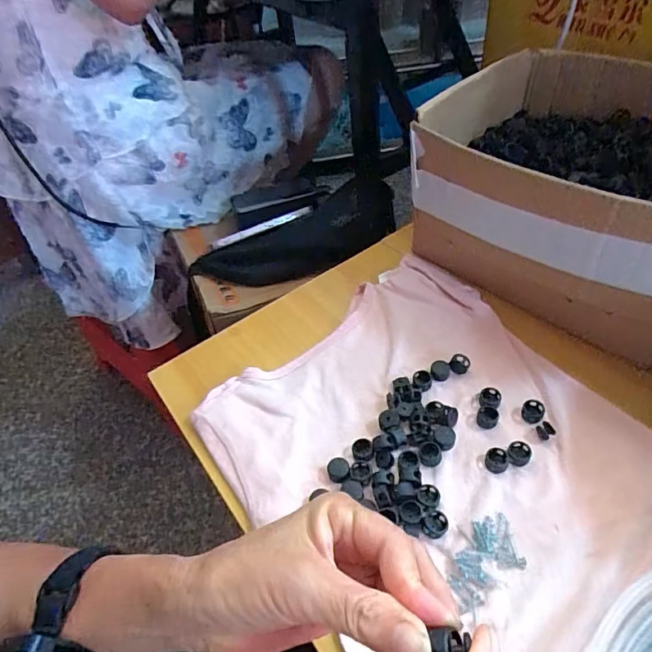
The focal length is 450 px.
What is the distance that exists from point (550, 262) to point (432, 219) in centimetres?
13.1

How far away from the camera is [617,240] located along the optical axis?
0.316 meters

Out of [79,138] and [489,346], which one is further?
[79,138]

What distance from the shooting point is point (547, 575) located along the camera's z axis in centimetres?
27.6

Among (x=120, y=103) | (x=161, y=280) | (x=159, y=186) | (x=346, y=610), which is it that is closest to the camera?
(x=346, y=610)

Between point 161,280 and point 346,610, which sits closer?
point 346,610

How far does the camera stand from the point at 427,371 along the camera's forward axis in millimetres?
395

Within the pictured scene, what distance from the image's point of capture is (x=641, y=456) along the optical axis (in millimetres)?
316

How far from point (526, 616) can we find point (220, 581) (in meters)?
0.192

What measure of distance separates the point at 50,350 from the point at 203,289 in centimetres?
83.0

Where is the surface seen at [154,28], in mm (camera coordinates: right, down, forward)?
(-237, -415, 678)

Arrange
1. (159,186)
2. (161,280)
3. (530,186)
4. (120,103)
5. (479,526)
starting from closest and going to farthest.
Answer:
(479,526)
(530,186)
(120,103)
(159,186)
(161,280)

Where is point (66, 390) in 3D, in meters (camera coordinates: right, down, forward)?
(-0.618, 0.160, 1.127)

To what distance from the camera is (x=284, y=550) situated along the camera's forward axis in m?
0.208

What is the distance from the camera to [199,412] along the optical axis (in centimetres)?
39.4

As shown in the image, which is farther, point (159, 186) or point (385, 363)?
point (159, 186)

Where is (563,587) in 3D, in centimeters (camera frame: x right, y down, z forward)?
(15.2, 16.7, 27.0)

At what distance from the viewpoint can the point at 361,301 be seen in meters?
0.470

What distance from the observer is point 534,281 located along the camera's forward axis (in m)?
0.399

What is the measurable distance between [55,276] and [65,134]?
0.331 m

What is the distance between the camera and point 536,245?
370 millimetres

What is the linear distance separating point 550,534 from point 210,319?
0.431 m

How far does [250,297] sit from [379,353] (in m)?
0.227
